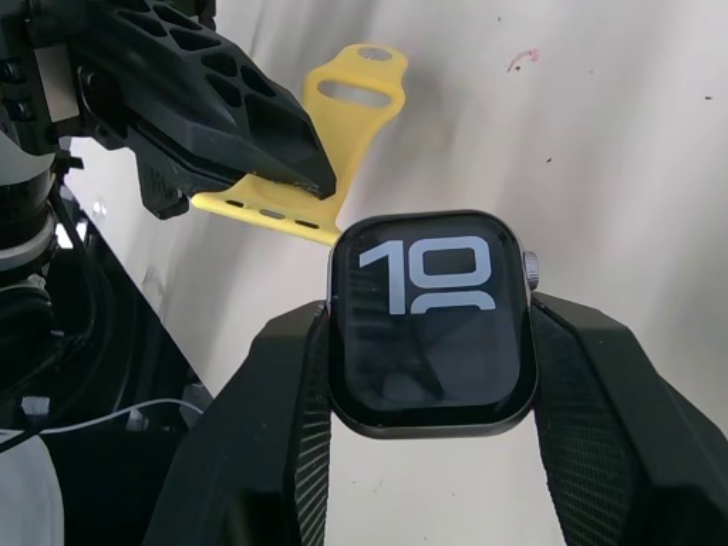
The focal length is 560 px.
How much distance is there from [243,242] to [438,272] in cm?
20.4

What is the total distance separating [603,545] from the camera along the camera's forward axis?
0.067 metres

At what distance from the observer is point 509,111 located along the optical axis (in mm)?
168

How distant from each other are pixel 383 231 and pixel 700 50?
0.093 m

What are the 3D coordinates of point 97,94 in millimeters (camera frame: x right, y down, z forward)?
(-67, -45, 140)

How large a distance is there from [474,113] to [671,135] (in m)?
0.063

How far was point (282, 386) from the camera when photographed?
0.235 feet

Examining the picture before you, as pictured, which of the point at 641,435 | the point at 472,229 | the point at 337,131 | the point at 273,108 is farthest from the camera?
the point at 337,131

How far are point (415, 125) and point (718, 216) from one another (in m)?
0.104

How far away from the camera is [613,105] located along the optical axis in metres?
0.144

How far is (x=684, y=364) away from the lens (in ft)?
0.412

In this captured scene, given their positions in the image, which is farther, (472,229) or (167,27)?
(167,27)

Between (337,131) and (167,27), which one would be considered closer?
(167,27)

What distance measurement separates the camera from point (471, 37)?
182mm

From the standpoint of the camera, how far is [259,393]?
70 mm

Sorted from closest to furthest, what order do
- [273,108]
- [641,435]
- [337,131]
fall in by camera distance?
1. [641,435]
2. [273,108]
3. [337,131]

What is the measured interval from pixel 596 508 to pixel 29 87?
15.1cm

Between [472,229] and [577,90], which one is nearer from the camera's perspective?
[472,229]

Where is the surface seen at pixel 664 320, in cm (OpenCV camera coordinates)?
(7.0, 1.1, 13.0)

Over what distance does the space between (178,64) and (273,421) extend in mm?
86

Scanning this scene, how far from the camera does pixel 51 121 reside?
14.6 centimetres

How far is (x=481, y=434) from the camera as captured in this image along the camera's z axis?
0.089 metres

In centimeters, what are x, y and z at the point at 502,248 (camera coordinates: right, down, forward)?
(2.4, -0.4, 9.5)
